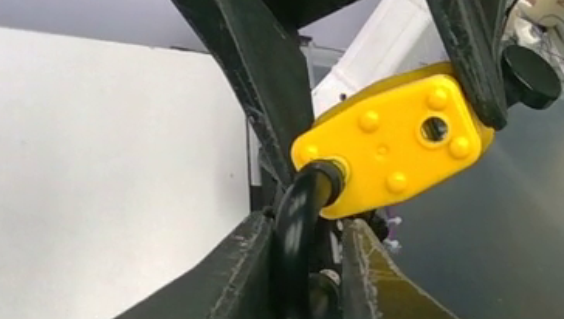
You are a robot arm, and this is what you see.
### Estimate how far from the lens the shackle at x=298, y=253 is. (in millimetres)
Roughly 135 mm.

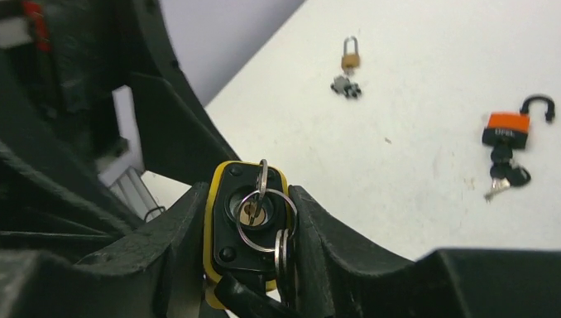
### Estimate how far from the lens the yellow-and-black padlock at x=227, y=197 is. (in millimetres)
Roughly 127 mm.

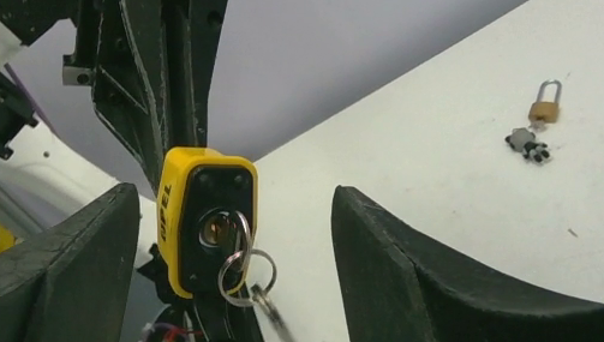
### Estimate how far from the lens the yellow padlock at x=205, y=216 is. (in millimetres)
Roughly 173 mm.

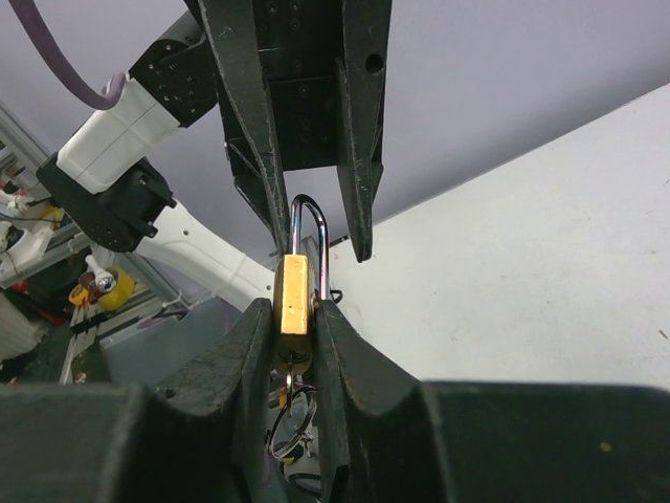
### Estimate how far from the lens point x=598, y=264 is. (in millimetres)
Roughly 630 mm.

